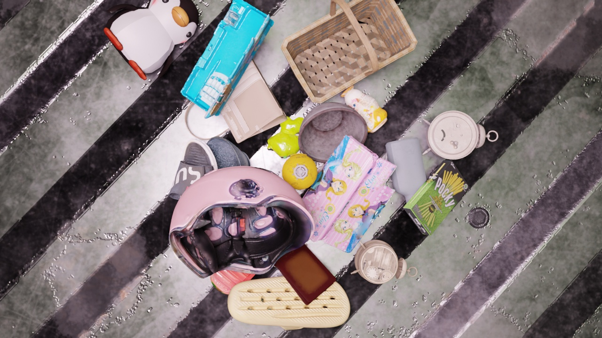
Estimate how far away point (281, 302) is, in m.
0.87
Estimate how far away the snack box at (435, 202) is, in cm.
92.2
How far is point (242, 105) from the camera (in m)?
0.89
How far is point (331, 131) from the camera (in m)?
0.87
